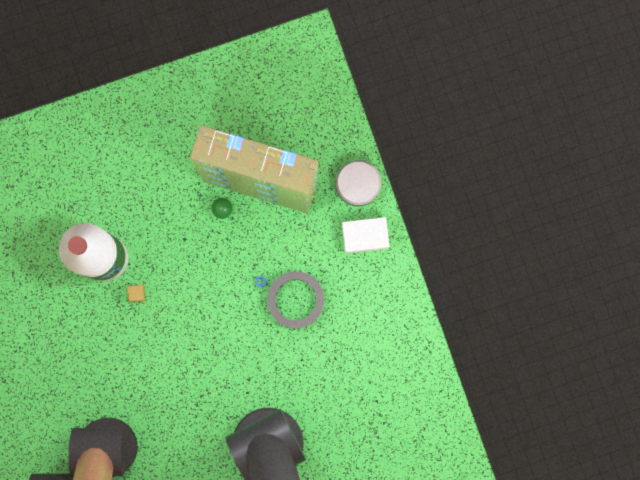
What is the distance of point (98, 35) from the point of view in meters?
3.46

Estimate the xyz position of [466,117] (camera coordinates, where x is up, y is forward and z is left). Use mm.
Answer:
(313, 3448, -374)

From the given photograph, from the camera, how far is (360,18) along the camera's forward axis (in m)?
3.47

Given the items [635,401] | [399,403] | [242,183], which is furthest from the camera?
[635,401]

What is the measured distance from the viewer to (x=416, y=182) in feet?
11.26

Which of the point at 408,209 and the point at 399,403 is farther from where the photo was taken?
the point at 408,209

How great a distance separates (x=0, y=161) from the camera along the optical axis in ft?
8.36

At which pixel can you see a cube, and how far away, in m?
[136, 293], 2.502 m

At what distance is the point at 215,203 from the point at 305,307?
25.7 centimetres

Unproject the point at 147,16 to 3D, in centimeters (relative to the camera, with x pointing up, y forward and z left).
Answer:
(57.3, 346.1, 44.2)

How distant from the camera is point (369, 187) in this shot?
251.6cm

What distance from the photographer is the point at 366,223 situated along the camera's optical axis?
8.175 feet

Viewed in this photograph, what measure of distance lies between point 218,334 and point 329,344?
0.21m

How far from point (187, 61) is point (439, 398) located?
2.608ft

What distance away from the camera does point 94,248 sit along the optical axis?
226.5cm

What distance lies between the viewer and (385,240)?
2490 millimetres

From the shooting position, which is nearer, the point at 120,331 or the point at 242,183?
the point at 242,183

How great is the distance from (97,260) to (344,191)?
19.60 inches
